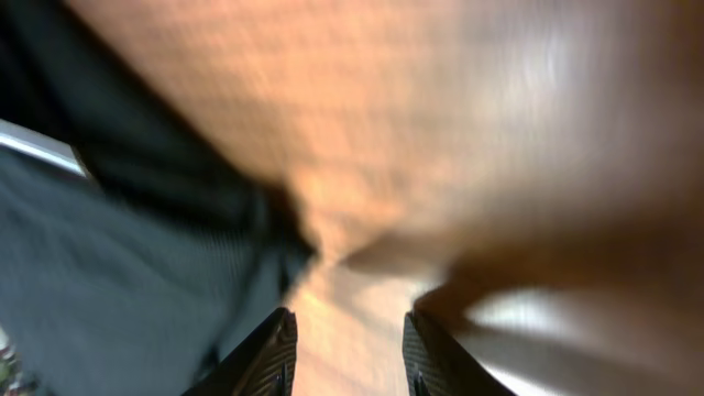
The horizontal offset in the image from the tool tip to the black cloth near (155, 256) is 0.086 m left.
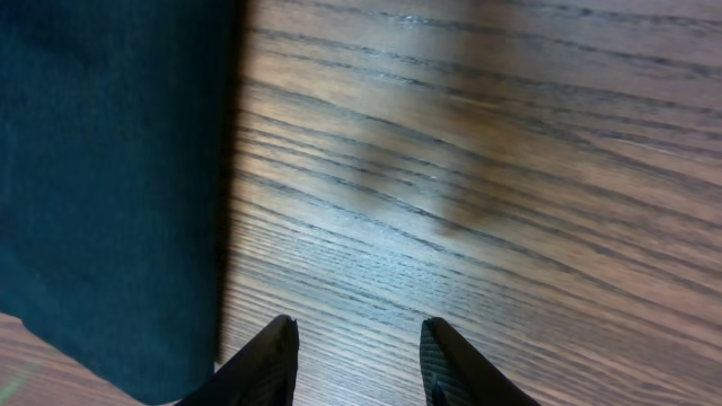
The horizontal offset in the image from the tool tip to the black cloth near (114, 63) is 0.060 m left.
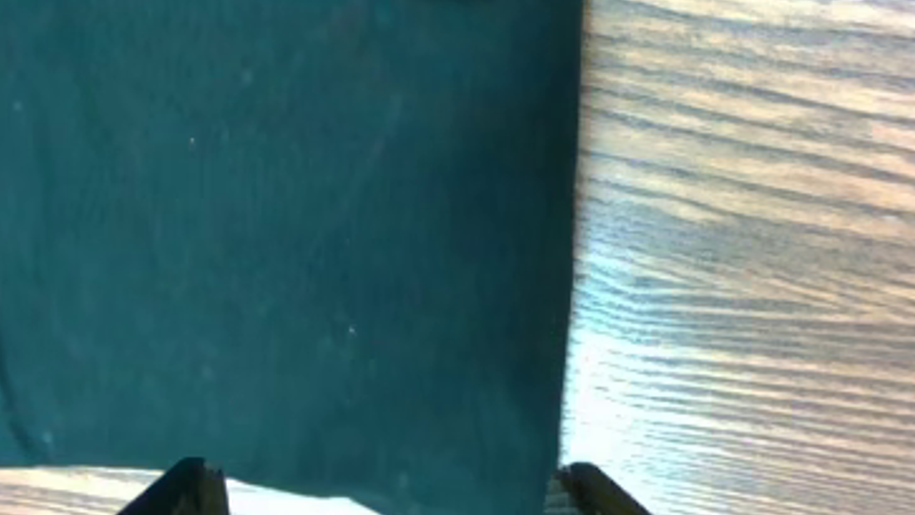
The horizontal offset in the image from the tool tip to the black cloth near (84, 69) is 0.083 m left.
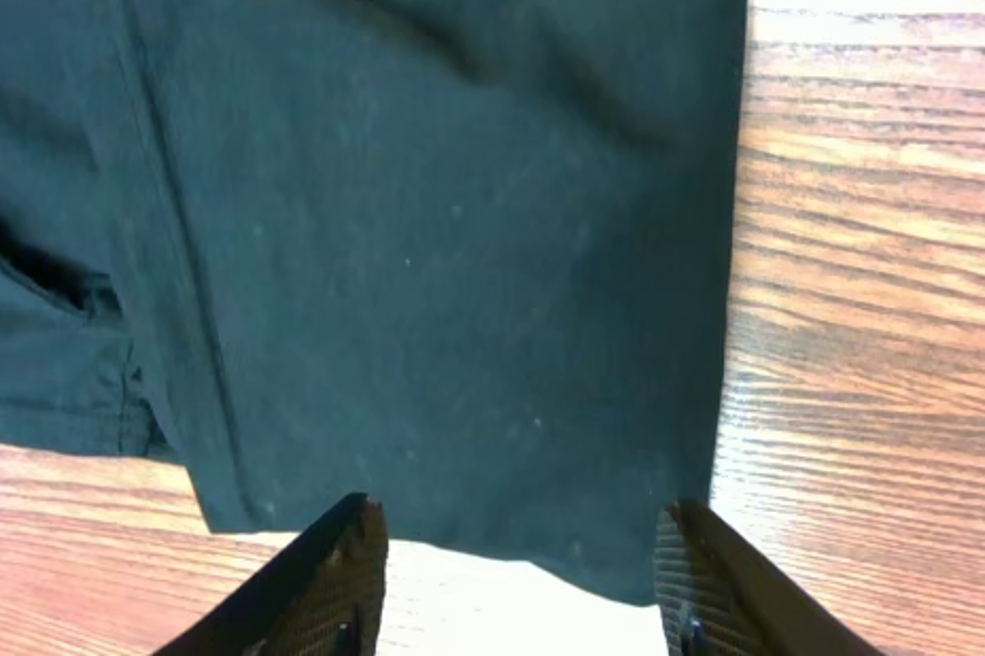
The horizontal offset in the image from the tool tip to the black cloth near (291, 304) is 0.069 m left.
